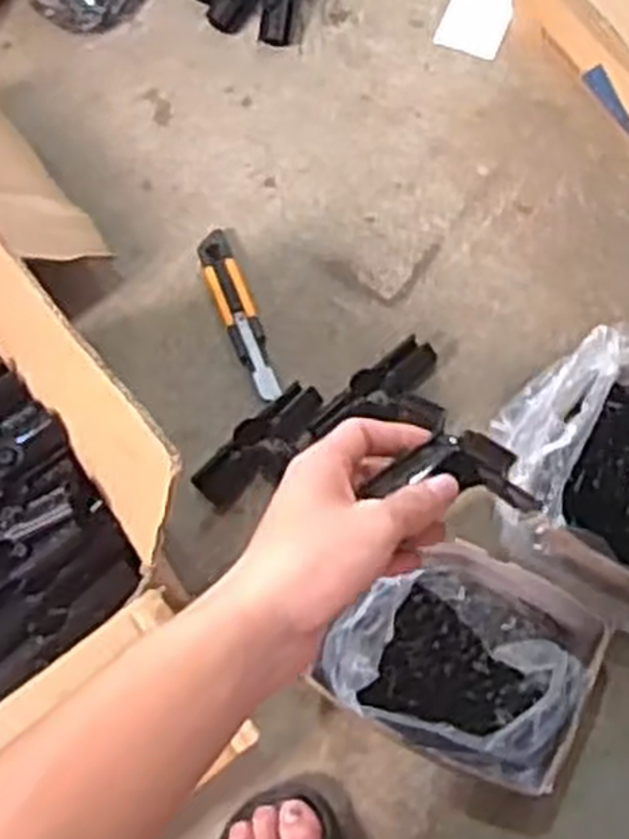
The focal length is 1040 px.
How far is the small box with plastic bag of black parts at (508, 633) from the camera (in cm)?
81.9
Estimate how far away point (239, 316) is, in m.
0.989
